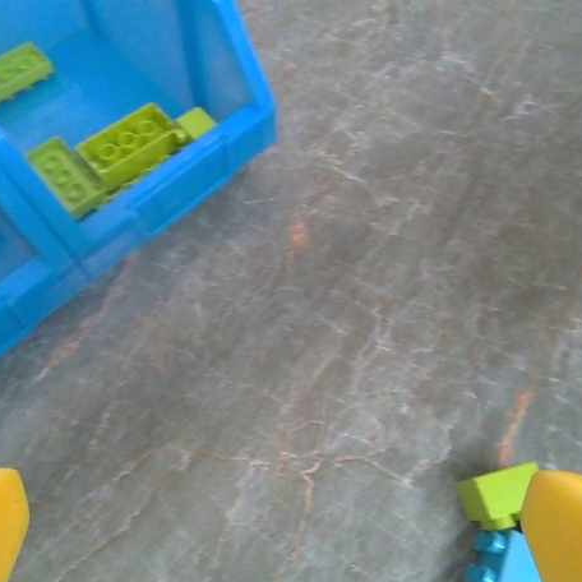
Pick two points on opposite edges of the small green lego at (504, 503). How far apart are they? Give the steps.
Actual size ≈ 2.6 cm
Edges: (496, 471), (510, 528)
Size in the image = √((510 − 496)² + (528 − 471)²) = 59 px
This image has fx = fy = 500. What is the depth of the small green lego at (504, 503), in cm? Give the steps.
Distance from the camera = focal length × actual size / size in the image = 500 × 2.6 / 59 = 22.0 cm
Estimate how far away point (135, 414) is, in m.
0.287
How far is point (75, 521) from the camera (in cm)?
26.4
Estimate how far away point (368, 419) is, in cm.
28.3
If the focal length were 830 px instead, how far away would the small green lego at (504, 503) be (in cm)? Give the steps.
Distance from the camera = focal length × actual size / size in the image = 830 × 2.6 / 59 = 36.6 cm
